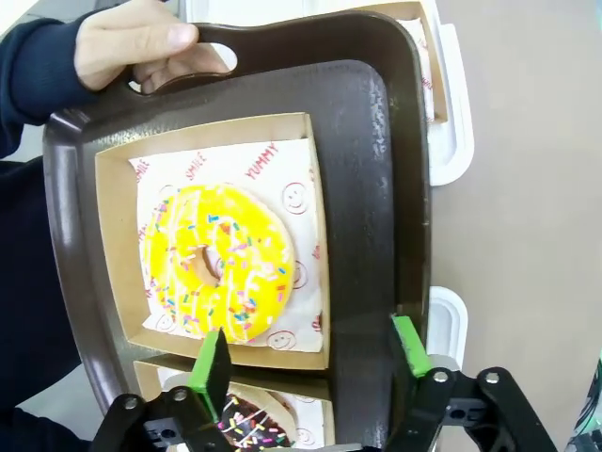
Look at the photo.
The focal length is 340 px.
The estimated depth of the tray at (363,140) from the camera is 6.9 inches.
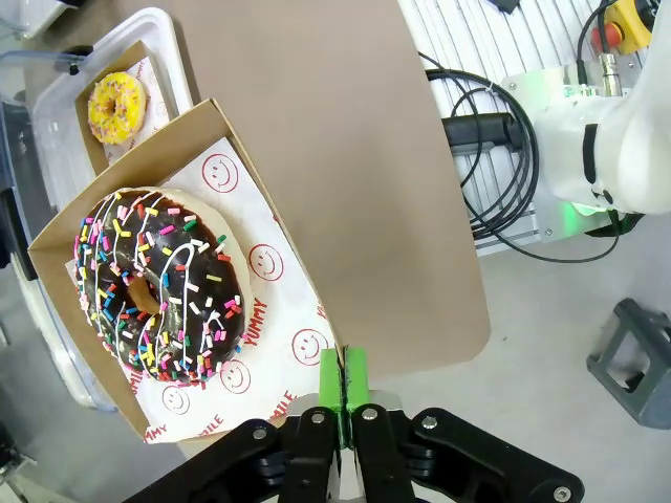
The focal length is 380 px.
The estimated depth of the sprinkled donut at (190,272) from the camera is 5.3 inches.
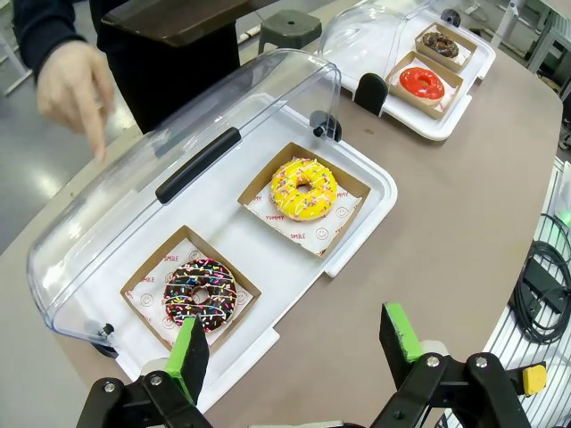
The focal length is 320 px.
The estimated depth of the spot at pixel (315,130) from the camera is 18.7 inches.
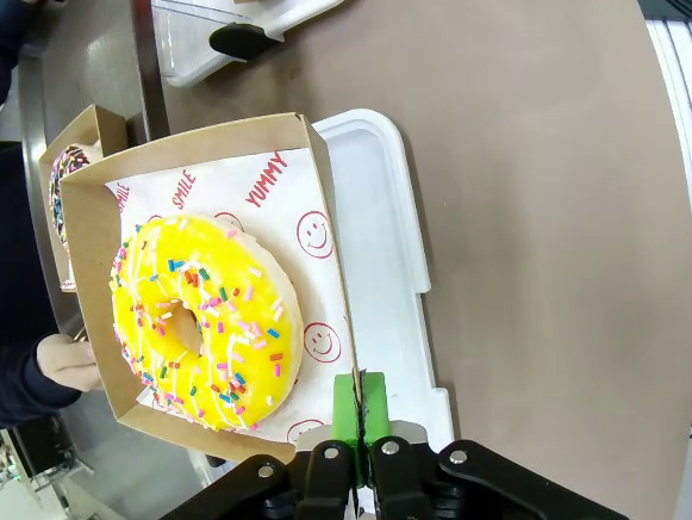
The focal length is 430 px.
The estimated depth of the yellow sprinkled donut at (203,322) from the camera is 5.8 inches.
